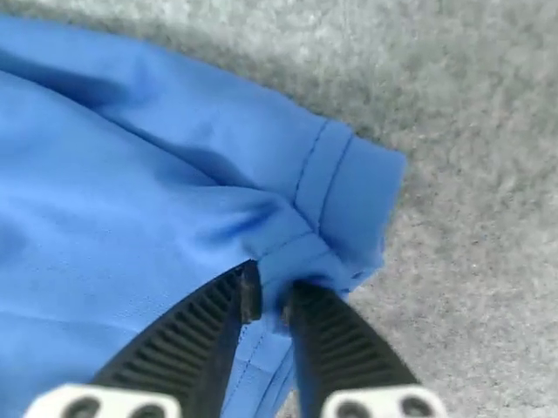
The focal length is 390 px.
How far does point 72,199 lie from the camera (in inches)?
4.92

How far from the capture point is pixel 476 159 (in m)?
0.131

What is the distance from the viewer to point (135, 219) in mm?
129

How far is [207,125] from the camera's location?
11.6 centimetres

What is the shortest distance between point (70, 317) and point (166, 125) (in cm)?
8.9

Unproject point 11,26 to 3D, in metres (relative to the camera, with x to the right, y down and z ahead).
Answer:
(-0.078, -0.052, 0.110)

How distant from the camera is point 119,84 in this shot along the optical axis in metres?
0.113

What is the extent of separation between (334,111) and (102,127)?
71mm

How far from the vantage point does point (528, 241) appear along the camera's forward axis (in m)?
0.145

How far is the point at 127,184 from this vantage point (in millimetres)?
121

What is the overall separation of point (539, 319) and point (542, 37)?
0.110 m

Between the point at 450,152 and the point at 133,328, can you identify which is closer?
the point at 450,152

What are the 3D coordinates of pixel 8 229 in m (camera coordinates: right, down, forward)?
(-0.094, 0.007, 0.133)

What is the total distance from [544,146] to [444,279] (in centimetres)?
5.8

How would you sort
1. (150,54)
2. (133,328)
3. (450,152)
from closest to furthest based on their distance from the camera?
1. (150,54)
2. (450,152)
3. (133,328)

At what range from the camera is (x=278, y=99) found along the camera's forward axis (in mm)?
116

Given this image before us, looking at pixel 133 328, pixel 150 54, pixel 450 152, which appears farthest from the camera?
pixel 133 328

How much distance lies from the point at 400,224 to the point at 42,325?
0.469ft

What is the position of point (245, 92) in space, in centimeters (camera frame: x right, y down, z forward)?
(-1.2, -3.4, 11.4)

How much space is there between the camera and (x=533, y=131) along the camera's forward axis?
0.126 metres

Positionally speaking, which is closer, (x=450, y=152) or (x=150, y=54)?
(x=150, y=54)

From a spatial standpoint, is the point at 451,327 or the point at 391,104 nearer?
the point at 391,104

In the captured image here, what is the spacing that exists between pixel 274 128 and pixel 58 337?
12.1cm
